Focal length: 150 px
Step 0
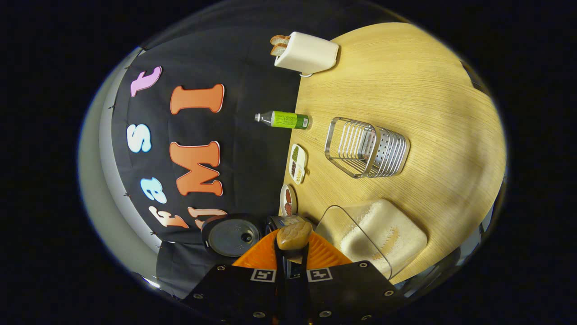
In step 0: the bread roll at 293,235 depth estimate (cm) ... 11
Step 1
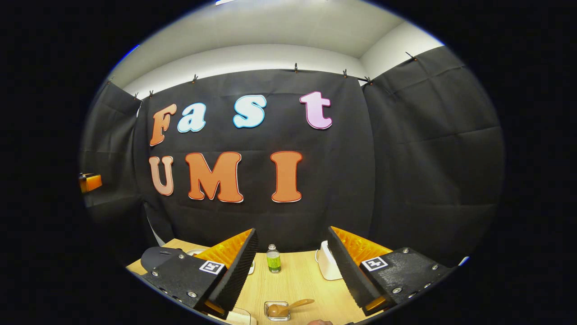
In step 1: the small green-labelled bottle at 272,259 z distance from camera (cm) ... 48
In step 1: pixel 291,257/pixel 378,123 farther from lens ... pixel 378,123
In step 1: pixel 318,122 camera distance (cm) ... 77
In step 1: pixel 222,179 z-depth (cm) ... 70
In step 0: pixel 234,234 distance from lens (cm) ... 42
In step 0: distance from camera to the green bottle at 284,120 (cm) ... 45
